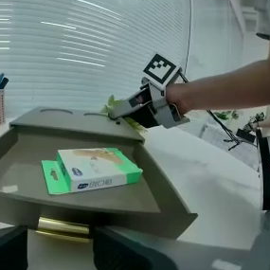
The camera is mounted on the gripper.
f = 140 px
Now find how far the gold handle at (63, 227) is from the spot at (43, 131). Use millimeters. Just the number.
Answer:
174
farther from camera: the spot at (101, 148) or the gold handle at (63, 227)?
Answer:
spot at (101, 148)
Compared with the spot at (17, 191), is the spot at (124, 253) closer to the camera?
Answer:
yes
Give an estimate of the distance between the spot at (101, 148) and the spot at (124, 253). Use millimeters. Just the number.
Answer:
188
Need depth of the spot at (122, 118) from the camera. Use millimeters. Just the number.
Answer:
370
distance from camera to the spot at (118, 192) (millimeters)? Just the number.
Answer:
167
What distance separates the spot at (17, 191) from the spot at (122, 118) (millimeters)? Just the number.
Answer:
298
Estimate the camera's range to the spot at (187, 222). Use millimeters. Just the number.
Answer:
129
